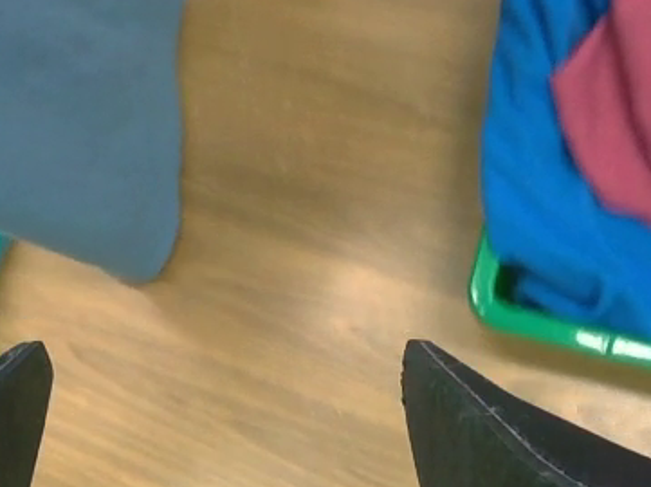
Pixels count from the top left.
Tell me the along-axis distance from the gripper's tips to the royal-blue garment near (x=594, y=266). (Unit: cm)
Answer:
11.7 centimeters forward.
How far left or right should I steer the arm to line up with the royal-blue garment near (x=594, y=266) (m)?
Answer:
About 0.157 meters to the right, I think.
